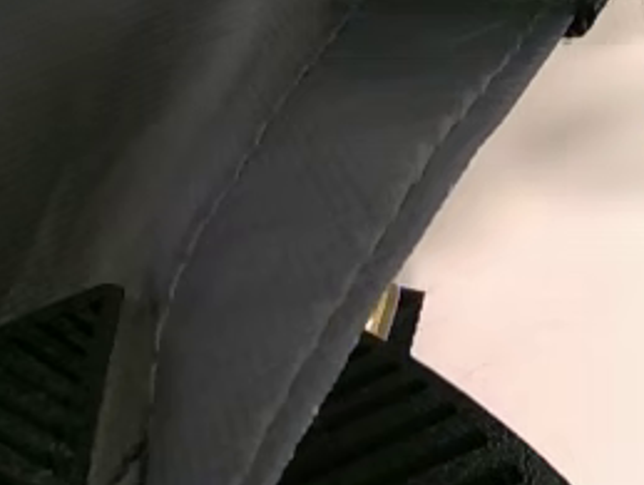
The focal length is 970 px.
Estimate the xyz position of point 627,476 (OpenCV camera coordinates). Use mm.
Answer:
(123, 94, 403)

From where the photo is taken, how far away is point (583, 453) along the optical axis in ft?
1.292

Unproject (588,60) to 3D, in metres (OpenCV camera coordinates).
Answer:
(0.119, -0.082, 0.443)

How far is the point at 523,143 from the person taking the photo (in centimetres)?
41.3

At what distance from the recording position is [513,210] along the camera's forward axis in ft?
1.323

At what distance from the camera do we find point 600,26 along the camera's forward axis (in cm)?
45.1

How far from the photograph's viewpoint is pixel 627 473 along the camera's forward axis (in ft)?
1.323

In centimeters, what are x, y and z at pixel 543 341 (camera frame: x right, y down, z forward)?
(8.8, 4.0, 39.6)

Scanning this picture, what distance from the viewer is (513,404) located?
15.07 inches

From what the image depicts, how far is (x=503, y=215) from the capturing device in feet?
1.311

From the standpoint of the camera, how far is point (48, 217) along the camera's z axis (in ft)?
0.669

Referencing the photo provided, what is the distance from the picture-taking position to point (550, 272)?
0.406m
